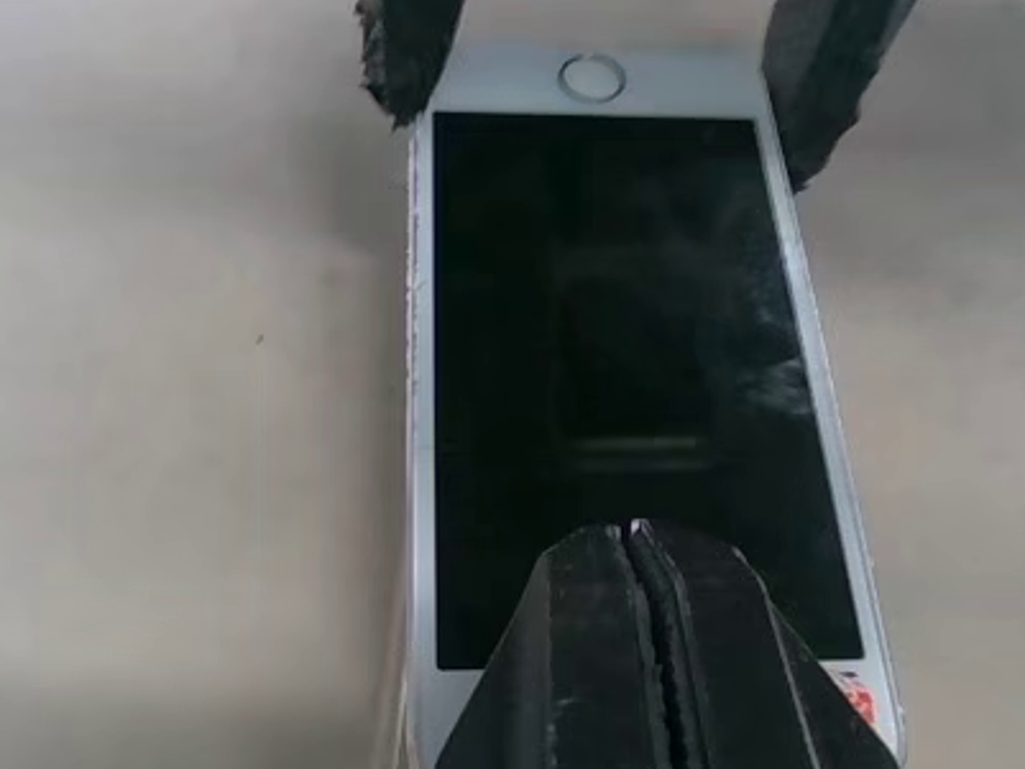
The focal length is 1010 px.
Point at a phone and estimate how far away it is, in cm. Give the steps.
Pixel: (619, 353)
Opposite edges: (409, 419), (833, 389)
Size in the image = √((833 - 409)² + (419 - 389)²) = 425 px
Actual size ≈ 5.3 cm
Distance from the camera = focal length · actual size / size in the image = 1010 · 5.3 / 425 = 12.6 cm
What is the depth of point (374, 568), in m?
0.13
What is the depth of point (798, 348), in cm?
13.1
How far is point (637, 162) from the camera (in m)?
0.14
